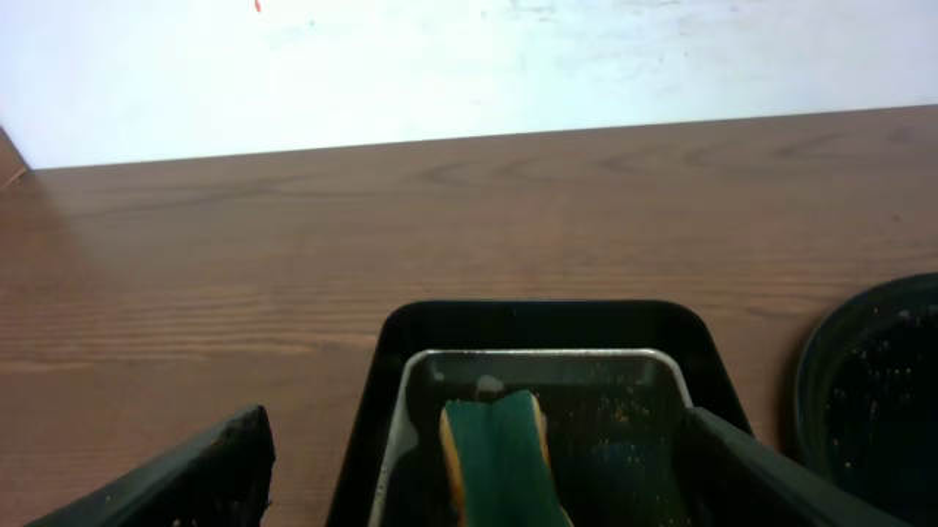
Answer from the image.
The gripper is lined up with the sponge once it moves 1.5 cm right and 11.2 cm down.
In camera coordinates, the small rectangular black tray at 623,324 has a depth of 29.3 cm.
Along the tool axis, the sponge sits beyond the tool tip by 7.5 cm.
